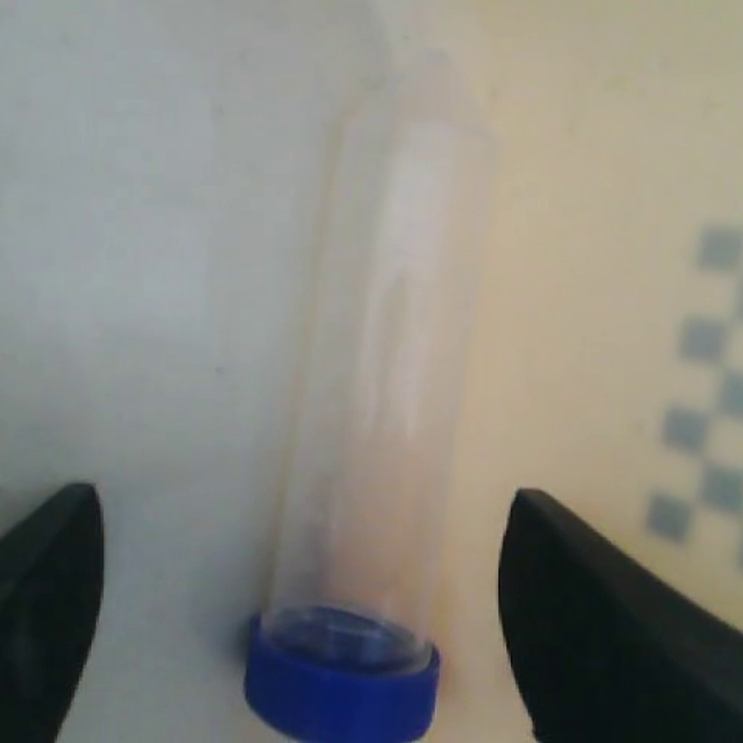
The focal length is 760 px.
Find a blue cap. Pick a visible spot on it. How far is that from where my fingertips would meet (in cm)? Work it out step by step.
Where the fingertips would meet: pixel (308, 542), depth ≈ 12.0 cm
Blue cap: pixel (344, 691), depth ≈ 11.4 cm
Ahead = object depth − fingertip depth = 11.4 − 12.0 = -0.6 cm
Right of the fingertips ≈ 0.5 cm
Down from the fingertips ≈ 2.0 cm
Straight-line distance = √(ahead² + right² + down²) = √((-0.6)² + 0.5² + 2.0²) = 2.1 cm
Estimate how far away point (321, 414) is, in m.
0.136
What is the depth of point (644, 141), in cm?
15.2
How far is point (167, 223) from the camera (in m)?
0.120
